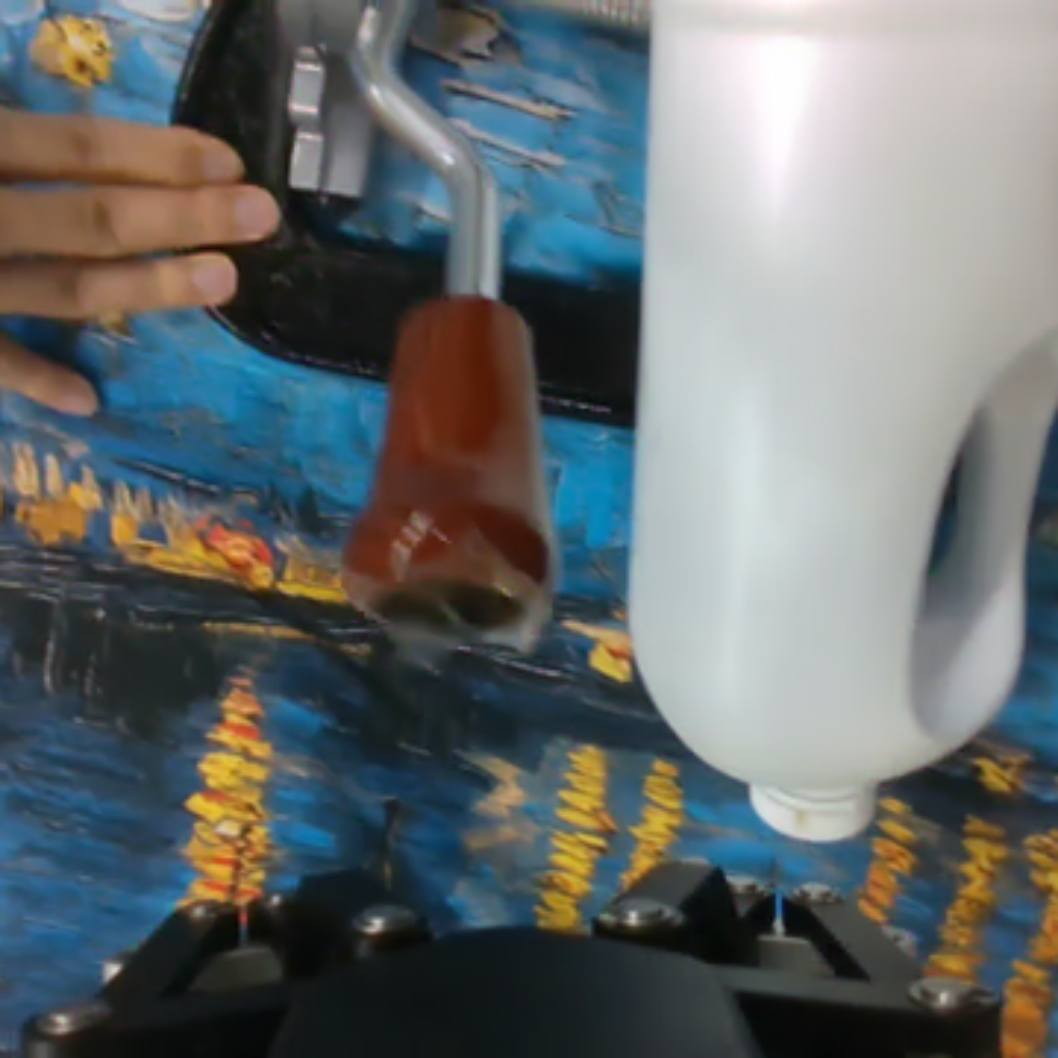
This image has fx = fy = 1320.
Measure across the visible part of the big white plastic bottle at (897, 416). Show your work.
Real size ≈ 12.4 cm
Edge pixels: (639, 406), (1050, 423)
Size in the image = √((1050 - 639)² + (423 - 406)²) = 411 px
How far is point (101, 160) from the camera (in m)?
0.392
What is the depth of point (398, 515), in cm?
24.2
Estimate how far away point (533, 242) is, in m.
0.435
